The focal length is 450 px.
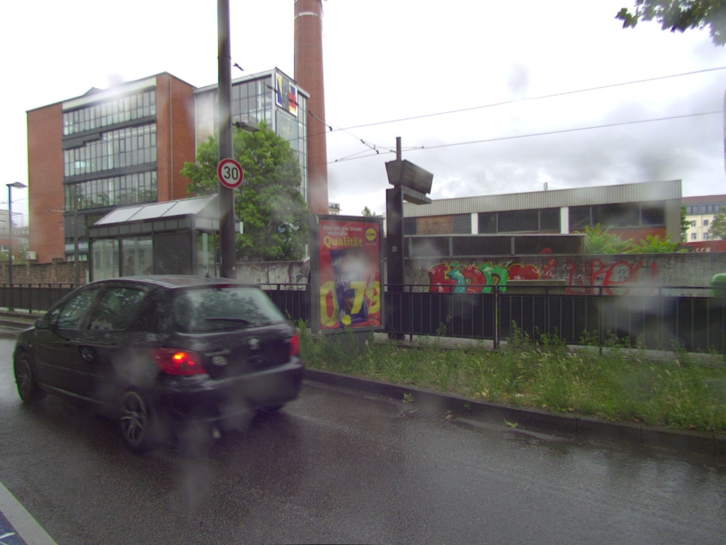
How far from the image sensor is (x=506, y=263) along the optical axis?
1676 cm

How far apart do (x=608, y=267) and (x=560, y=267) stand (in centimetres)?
152

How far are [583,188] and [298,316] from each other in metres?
20.8

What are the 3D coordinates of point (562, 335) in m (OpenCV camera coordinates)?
(2.76, 0.86, 6.54)

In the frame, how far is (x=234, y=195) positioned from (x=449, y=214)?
15.3 metres

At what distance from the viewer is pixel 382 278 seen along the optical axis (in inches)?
303

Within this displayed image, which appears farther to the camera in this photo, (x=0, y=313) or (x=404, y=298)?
(x=0, y=313)

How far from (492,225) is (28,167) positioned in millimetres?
45914

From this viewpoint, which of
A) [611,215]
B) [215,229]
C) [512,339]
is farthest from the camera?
[611,215]

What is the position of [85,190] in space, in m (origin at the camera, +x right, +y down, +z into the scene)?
(-25.91, -7.41, 40.32)

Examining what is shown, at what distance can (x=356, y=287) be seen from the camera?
745cm

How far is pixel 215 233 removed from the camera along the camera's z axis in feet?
39.6

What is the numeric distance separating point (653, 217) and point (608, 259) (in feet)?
34.3

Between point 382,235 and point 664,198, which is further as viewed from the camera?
point 664,198

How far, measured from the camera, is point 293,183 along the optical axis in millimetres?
33167

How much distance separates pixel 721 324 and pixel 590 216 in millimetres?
20816

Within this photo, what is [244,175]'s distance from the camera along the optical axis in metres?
9.32

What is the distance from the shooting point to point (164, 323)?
13.2ft

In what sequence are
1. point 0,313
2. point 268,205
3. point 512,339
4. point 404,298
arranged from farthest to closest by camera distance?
point 268,205, point 0,313, point 404,298, point 512,339

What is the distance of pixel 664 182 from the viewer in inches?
811

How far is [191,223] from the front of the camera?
1016 cm

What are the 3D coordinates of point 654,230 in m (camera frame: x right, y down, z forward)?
(12.64, -1.76, 20.78)

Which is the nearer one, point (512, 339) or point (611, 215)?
point (512, 339)
